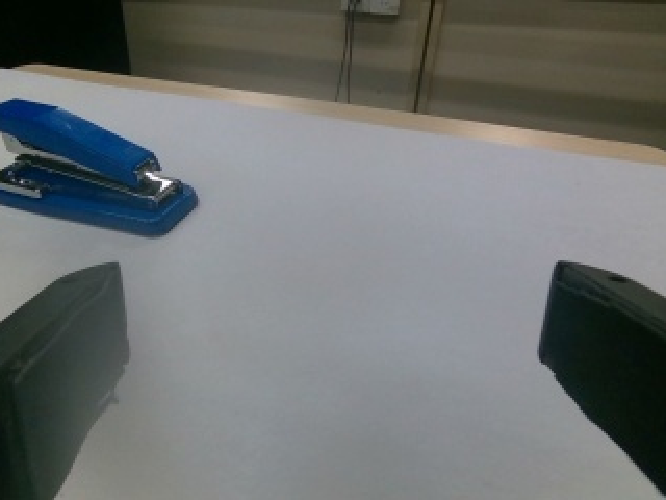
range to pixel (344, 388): 18.3 centimetres
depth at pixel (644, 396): 7.3 centimetres
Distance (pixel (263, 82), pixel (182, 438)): 152.0 centimetres
